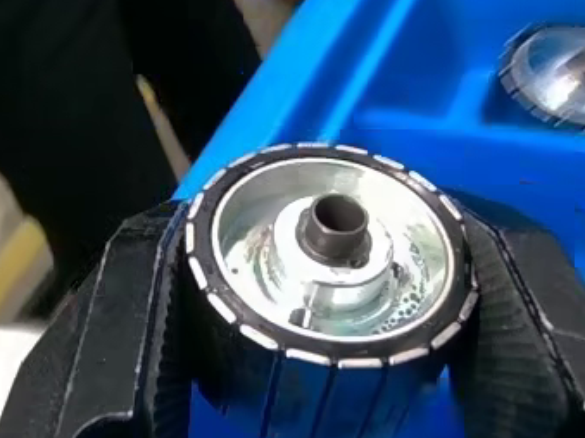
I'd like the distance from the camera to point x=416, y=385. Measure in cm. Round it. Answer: Looks like 8 cm.
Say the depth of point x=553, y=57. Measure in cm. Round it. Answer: Close to 17 cm.
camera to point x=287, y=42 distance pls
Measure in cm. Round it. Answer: Roughly 15 cm from the viewpoint.
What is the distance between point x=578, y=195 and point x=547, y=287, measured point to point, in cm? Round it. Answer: Around 8 cm.
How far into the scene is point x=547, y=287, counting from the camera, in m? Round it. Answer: Roughly 0.07 m from the viewpoint.
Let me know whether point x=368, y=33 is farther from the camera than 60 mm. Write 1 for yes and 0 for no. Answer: 1
